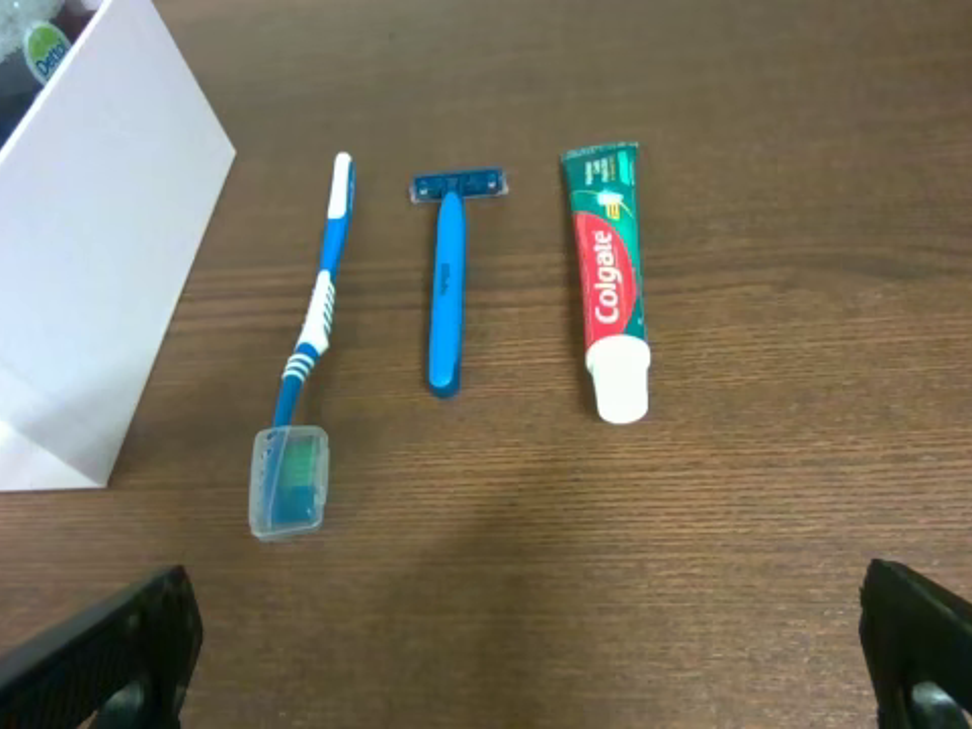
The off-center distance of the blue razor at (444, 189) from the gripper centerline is 33 millimetres to the left.
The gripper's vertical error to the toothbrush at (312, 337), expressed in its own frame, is 24 millimetres down.
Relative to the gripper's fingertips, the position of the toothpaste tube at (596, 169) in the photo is higher.
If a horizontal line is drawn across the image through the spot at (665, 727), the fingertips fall above it.
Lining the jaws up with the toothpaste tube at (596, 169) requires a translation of 35 millimetres to the right and 29 millimetres up.
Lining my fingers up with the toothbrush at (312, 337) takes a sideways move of 77 millimetres to the left.
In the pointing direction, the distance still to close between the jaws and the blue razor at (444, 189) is 233 millimetres.
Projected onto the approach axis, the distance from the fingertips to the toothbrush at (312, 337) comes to 159 millimetres.
